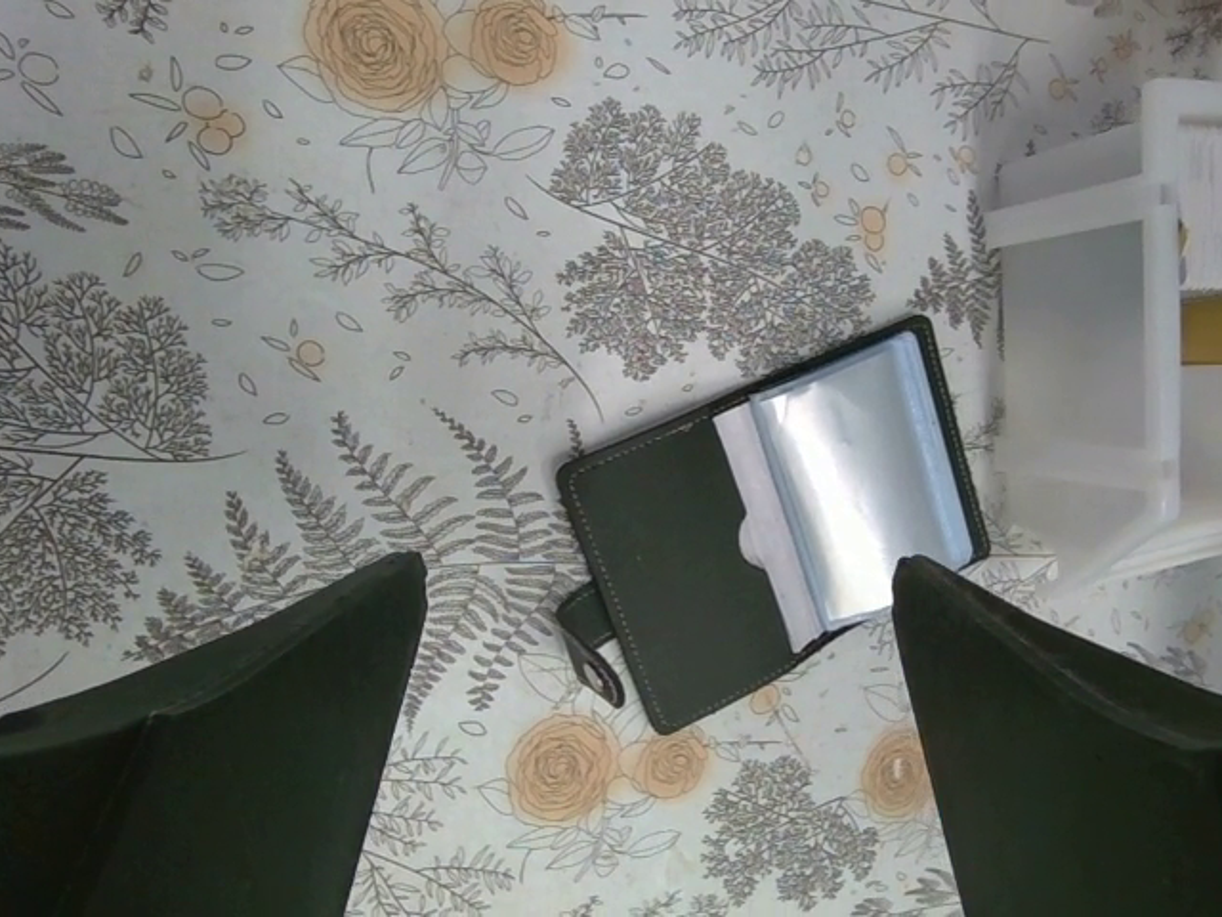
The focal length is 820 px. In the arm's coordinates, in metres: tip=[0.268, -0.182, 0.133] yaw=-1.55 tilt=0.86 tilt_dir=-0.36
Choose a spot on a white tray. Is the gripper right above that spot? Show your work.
White tray: pixel (1081, 383)
Spot straight below the gripper: (511, 493)
Offset right in the image ≈ 0.195 m
Offset up in the image ≈ 0.036 m
Image right, in the arm's axes = (cos(yaw), sin(yaw)) = (cos(-1.55), sin(-1.55)) = (0.021, -1.000)
Image up, in the arm's axes = (-sin(yaw), cos(yaw)) = (1.000, 0.021)
Move = offset right * image right + offset up * image up = 0.195 * (0.021, -1.000) + 0.036 * (1.000, 0.021) = (0.040, -0.194) m
New position = tip + move = (0.268, -0.182) + (0.040, -0.194) = (0.308, -0.376) m
Length of the move = sqrt(0.040^2 + (-0.194)^2) = 0.198 m
Lined up (within 0.02 m)? 0.198 >= 0.02, so no
